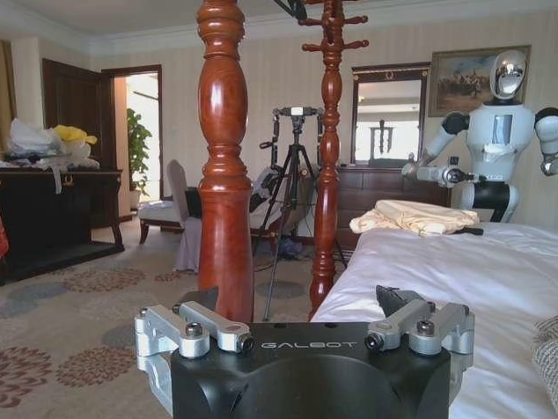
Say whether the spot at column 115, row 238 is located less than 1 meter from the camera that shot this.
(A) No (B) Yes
A
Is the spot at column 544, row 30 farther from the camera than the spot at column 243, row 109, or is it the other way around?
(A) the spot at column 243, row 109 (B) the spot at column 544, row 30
B
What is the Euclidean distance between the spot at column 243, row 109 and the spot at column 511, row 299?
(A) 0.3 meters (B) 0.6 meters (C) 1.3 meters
B
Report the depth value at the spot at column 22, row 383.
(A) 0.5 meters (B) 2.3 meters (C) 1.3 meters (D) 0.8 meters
C
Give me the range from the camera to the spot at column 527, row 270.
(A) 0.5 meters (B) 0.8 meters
B
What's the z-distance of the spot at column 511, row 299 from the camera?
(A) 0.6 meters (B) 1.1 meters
A
